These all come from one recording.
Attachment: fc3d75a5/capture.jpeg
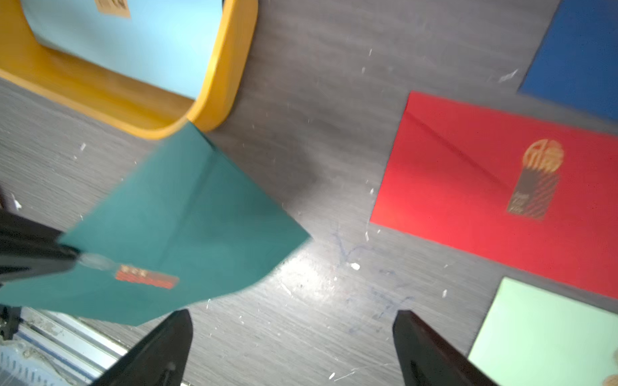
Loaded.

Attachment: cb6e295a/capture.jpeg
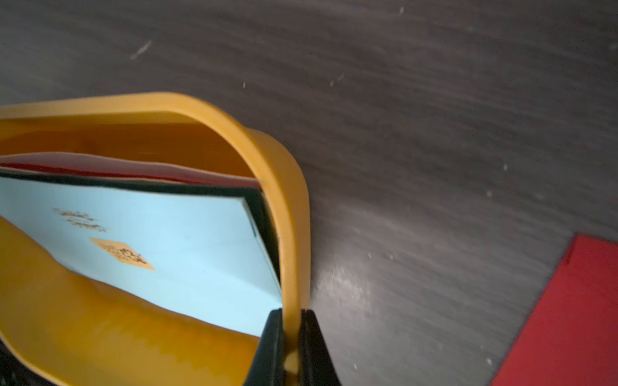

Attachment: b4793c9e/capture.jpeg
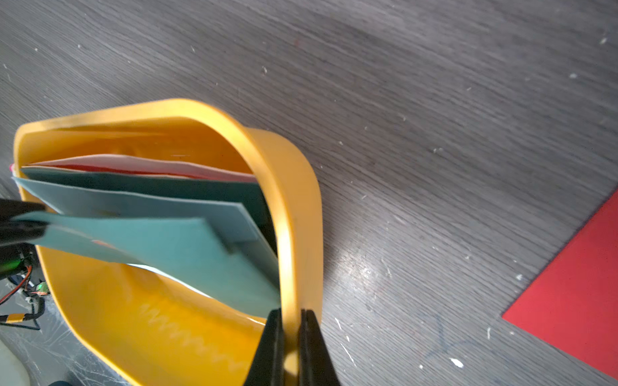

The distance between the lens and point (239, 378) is 15.5 centimeters.
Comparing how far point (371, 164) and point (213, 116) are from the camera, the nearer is point (213, 116).
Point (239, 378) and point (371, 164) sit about 16.3 centimeters from each other.
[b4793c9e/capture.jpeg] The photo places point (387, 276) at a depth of 15.7 centimeters.
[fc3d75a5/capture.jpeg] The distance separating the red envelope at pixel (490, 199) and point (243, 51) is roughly 23.4 centimeters.
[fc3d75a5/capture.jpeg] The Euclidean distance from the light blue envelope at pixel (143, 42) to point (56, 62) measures 13.7 centimeters.
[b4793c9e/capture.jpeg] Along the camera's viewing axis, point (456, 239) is 13.8 centimeters out.
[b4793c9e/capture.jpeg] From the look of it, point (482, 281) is 13.8 centimeters from the camera.
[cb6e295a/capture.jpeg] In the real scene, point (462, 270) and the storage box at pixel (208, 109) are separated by 15.1 centimeters, point to point.
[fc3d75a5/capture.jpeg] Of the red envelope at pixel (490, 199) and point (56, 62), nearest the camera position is the red envelope at pixel (490, 199).
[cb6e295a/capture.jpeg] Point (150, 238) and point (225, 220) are 5.2 centimeters apart.
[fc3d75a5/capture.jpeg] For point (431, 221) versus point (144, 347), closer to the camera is point (144, 347).
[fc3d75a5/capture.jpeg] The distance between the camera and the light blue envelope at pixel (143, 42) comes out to 18.6 centimeters.
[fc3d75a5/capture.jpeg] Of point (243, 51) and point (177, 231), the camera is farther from point (243, 51).
